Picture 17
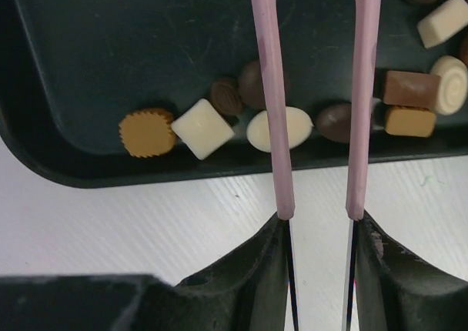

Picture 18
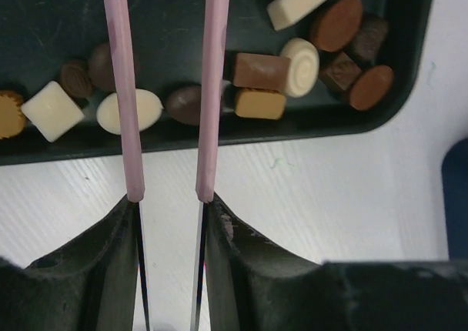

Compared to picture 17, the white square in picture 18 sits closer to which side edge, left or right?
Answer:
left
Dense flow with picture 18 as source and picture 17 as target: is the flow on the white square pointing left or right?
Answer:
right
